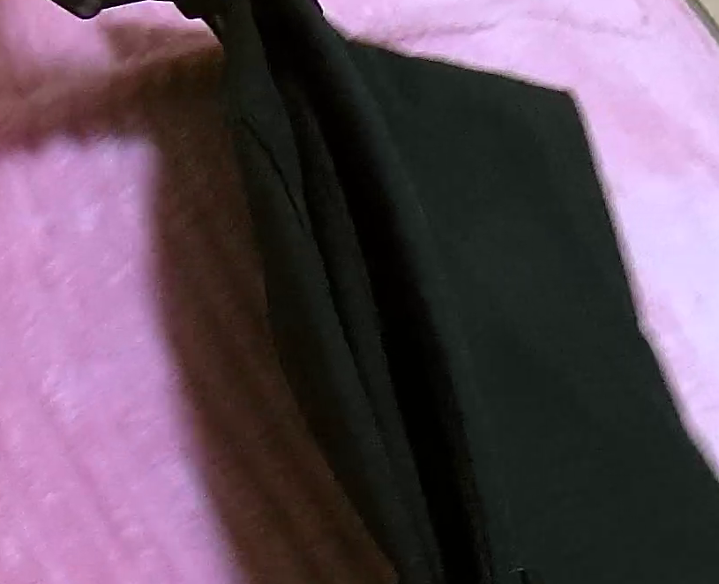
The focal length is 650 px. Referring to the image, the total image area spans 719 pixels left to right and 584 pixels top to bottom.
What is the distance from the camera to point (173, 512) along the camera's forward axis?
0.20m

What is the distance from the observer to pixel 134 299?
0.755ft

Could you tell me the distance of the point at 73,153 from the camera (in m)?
0.24

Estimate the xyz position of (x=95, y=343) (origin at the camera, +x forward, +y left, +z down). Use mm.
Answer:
(218, 92, 14)

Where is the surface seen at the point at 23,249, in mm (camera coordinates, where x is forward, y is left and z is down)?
(218, 122, -21)

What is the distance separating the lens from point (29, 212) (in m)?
0.22

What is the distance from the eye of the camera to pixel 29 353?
8.08 inches

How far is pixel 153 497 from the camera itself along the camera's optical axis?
8.00 inches

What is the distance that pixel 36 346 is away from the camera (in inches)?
8.16

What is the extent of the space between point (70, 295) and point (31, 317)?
16mm

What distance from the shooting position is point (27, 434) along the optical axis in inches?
7.61

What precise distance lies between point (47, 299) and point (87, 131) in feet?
0.24

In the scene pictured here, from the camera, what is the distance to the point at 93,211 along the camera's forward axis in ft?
0.78

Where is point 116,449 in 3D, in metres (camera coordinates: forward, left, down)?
(0.205, 0.082, 0.048)
